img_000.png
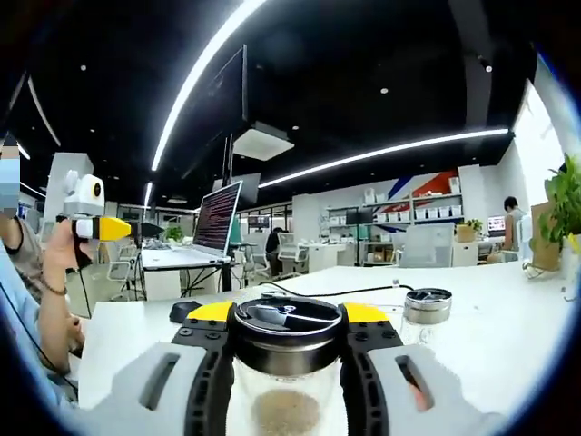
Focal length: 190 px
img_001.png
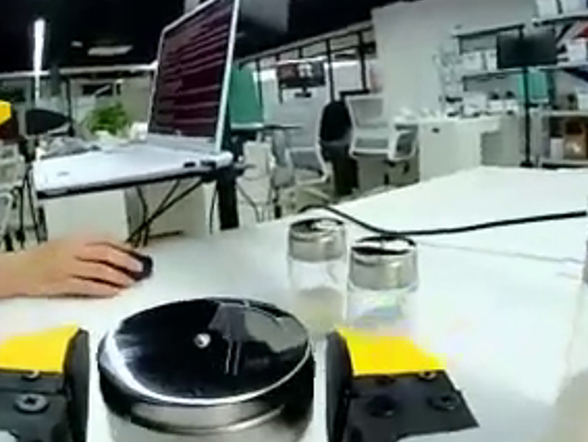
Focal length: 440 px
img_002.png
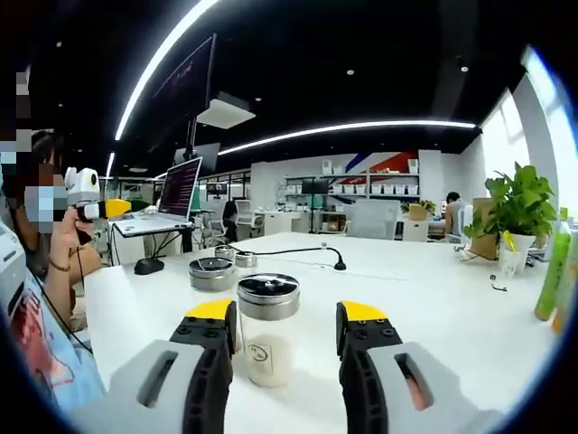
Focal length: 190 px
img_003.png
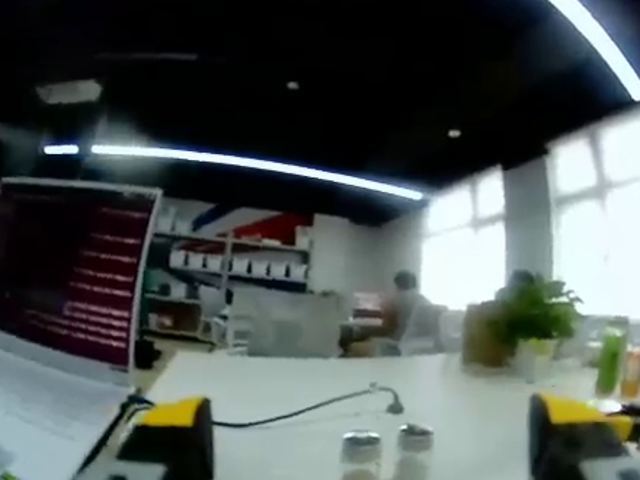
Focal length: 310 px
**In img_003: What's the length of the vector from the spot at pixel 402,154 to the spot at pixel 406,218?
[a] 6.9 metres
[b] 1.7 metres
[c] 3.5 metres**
[b] 1.7 metres

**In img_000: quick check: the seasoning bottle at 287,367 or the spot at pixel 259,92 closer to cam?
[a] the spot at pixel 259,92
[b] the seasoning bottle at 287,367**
[b] the seasoning bottle at 287,367

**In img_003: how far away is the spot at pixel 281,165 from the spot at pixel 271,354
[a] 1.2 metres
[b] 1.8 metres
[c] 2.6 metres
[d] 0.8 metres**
[c] 2.6 metres

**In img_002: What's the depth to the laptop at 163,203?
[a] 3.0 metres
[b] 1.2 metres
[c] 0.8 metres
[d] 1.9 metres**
[c] 0.8 metres

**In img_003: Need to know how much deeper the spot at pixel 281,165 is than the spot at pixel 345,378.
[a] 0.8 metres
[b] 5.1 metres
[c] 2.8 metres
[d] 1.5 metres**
[c] 2.8 metres

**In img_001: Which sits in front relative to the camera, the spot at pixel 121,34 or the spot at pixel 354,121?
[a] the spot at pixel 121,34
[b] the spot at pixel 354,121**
[b] the spot at pixel 354,121

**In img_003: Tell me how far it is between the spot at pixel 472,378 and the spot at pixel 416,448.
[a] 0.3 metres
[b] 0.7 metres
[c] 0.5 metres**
[b] 0.7 metres

